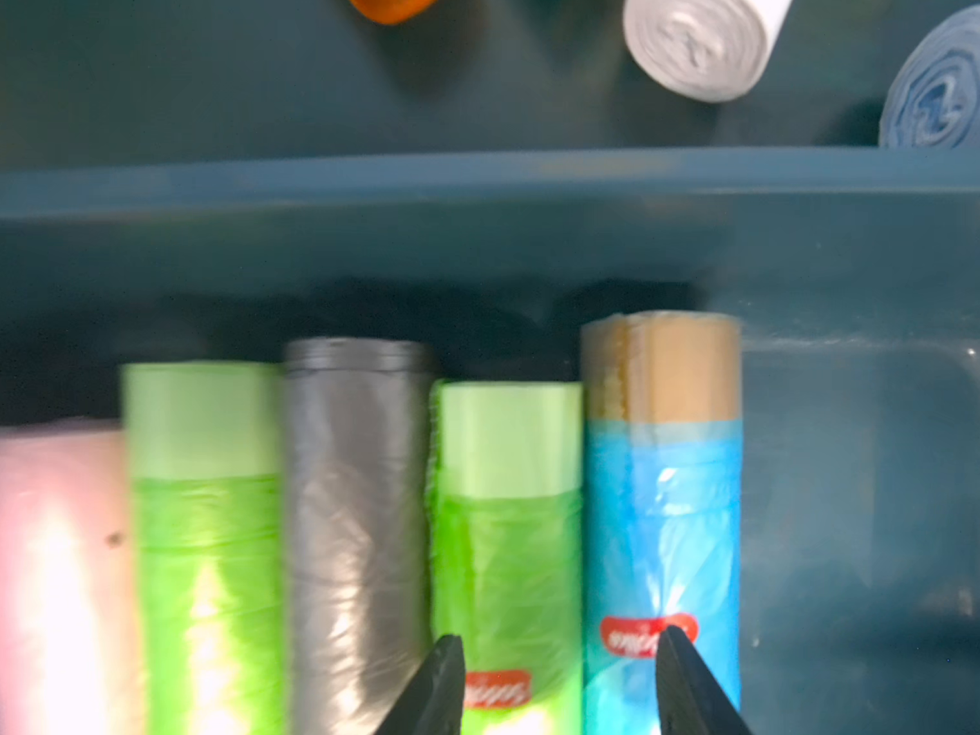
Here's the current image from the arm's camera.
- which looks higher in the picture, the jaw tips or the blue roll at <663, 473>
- The blue roll at <663, 473>
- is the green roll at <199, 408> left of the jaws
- Yes
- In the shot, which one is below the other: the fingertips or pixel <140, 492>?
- The fingertips
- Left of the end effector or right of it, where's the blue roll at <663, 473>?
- Right
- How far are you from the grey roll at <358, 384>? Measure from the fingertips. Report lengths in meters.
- Around 0.071 meters
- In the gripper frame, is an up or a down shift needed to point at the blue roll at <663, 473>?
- Up
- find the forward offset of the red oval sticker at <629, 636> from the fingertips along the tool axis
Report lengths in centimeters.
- Around 0.8 centimeters
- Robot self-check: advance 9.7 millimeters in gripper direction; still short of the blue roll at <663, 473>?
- Yes
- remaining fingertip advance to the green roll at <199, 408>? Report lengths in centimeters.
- Around 3.3 centimeters
